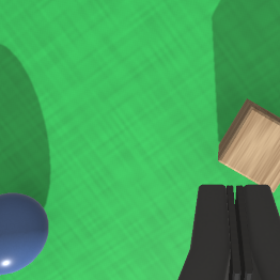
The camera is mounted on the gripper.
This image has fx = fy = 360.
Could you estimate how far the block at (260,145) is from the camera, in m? 0.171 m
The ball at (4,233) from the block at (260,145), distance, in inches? 5.4 in
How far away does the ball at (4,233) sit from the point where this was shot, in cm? 20.4 cm
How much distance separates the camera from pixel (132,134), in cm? 21.8 cm
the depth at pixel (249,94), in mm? 197 mm
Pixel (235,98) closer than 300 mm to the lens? Yes
